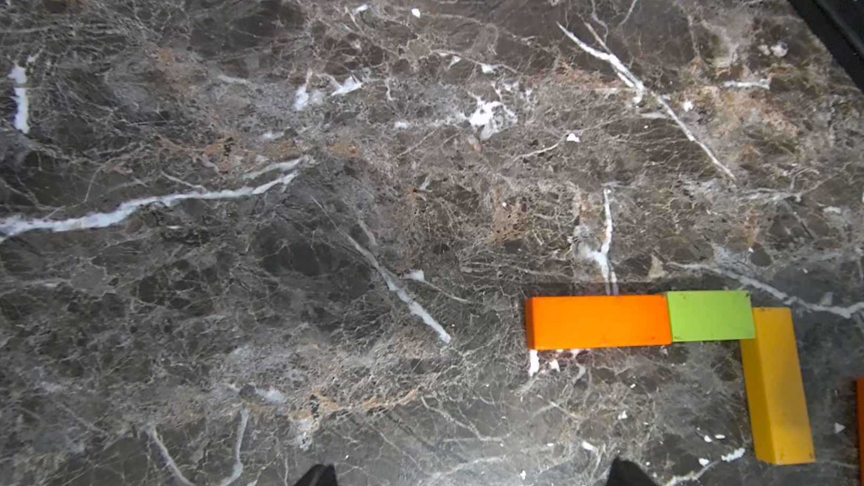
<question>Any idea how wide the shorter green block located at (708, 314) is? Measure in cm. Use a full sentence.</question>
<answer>Width-wise, the shorter green block located at (708, 314) comes in at 2.9 centimeters.</answer>
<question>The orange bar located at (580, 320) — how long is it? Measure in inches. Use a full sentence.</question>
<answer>Measured end to end, the orange bar located at (580, 320) is approximately 3.6 inches.</answer>
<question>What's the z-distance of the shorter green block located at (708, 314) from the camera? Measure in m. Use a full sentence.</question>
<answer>Looking through the camera, the shorter green block located at (708, 314) is about 0.227 meters away.</answer>
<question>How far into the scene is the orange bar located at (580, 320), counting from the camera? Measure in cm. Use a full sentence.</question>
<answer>Looking through the camera, the orange bar located at (580, 320) is about 21.3 centimeters away.</answer>
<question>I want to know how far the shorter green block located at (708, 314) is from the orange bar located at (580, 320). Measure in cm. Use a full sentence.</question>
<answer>In the real scene, the shorter green block located at (708, 314) and the orange bar located at (580, 320) are separated by 8.7 centimeters, point to point.</answer>
